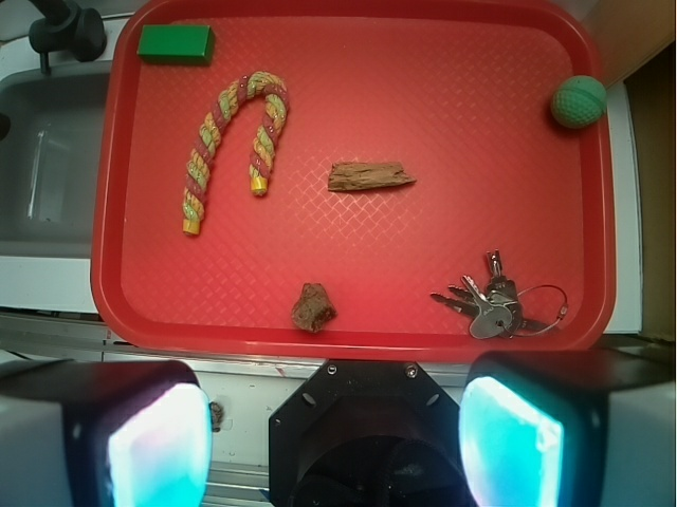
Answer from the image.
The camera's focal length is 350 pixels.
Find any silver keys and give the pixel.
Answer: <488, 304>
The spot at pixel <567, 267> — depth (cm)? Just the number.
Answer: 27.9
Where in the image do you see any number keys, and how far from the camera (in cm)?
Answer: Not in view.
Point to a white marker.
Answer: Not found.
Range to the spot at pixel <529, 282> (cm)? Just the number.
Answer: 27.9
